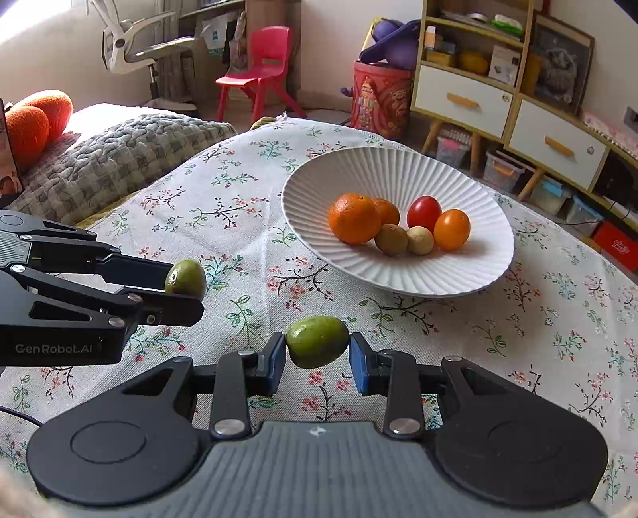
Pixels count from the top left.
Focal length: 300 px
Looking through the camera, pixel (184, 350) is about 0.19 m away.
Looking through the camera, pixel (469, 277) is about 0.20 m away.
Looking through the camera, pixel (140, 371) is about 0.17 m away.
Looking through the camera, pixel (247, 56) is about 1.21 m away.
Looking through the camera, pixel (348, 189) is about 0.29 m away.
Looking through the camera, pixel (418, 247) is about 0.23 m away.
